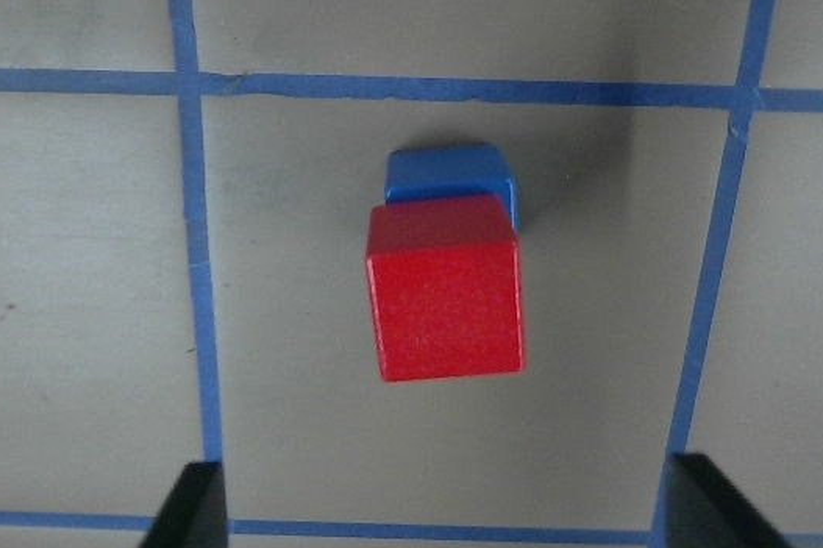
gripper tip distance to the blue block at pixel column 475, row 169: 14.6 centimeters
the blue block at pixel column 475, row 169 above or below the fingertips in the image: above
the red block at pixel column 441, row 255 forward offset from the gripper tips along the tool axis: 7.5 centimeters
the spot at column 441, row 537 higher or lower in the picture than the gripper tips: lower
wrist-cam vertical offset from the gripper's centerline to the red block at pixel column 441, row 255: 3.7 centimeters up
